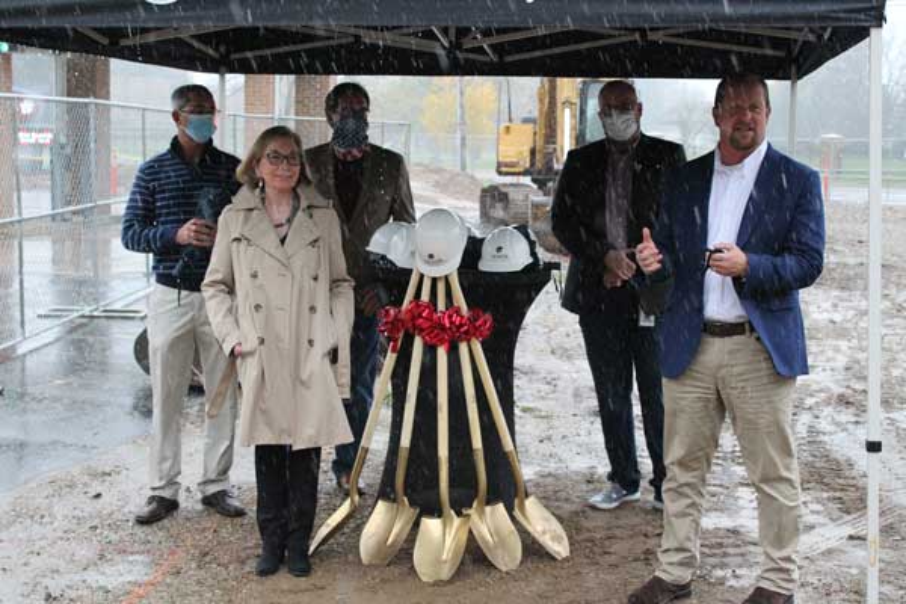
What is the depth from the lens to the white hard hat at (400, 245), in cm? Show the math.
Edges: (400, 222), (400, 267)
Actual size across the view ≈ 18.8 cm
Size in pixels = 267 − 222 = 45 px
Focal length ≈ 1320 px
Distance = focal length × actual size ÷ size in pixels = 1320 × 18.8 ÷ 45 = 551.5 cm
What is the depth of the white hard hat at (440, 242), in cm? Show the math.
Edges: (440, 208), (440, 277)
Actual size across the view ≈ 27.8 cm
Size in pixels = 277 − 208 = 69 px
Distance = focal length × actual size ÷ size in pixels = 1320 × 27.8 ÷ 69 = 531.8 cm
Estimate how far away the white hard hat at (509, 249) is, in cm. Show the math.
Edges: (478, 260), (533, 260)
Actual size across the view ≈ 22.7 cm
Size in pixels = 533 − 478 = 55 px
Distance = focal length × actual size ÷ size in pixels = 1320 × 22.7 ÷ 55 = 544.8 cm
